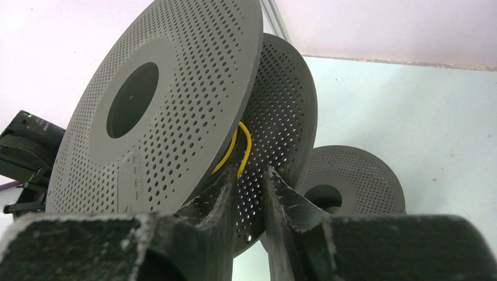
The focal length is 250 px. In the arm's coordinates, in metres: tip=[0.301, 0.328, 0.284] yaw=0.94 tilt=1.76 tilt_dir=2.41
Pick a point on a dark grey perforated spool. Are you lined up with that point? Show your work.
Dark grey perforated spool: at (143, 146)
Spot straight below the gripper: (249, 170)
Offset right in the image ≈ -0.038 m
Offset up in the image ≈ -0.006 m, ignoring height (the point only appears above the landing spot because of the viewpoint)
Image right, in the arm's axes = (cos(yaw), sin(yaw)) = (cos(0.94), sin(0.94)) = (0.590, 0.808)
Image up, in the arm's axes = (-sin(yaw), cos(yaw)) = (-0.808, 0.590)
Move = offset right × image right + offset up × image up = -0.038 × (0.590, 0.808) + (-0.006) × (-0.808, 0.590) = (-0.018, -0.034) m
Goal = tip + move = (0.301, 0.328) + (-0.018, -0.034) = (0.283, 0.294) m
Length of the move = √((-0.018)² + (-0.034)²) = 0.038 m
Lined up (within 0.02 m)? 0.038 ≥ 0.02, so no
